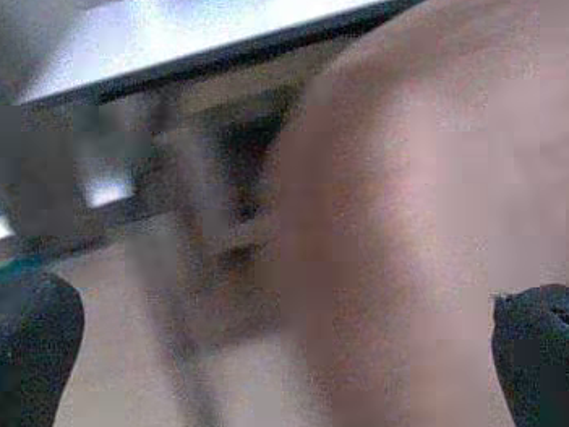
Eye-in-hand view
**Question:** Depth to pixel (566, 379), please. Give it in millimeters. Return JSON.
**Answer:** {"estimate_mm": 83}

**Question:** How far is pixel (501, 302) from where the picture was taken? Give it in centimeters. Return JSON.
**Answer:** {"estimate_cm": 10.3}

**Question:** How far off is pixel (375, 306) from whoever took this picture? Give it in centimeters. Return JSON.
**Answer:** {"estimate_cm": 43.9}

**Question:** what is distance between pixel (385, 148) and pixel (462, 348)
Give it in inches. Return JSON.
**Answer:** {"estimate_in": 7.3}

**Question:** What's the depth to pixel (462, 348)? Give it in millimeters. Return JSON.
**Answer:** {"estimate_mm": 418}

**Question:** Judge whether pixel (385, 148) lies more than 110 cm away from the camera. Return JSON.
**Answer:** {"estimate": false}

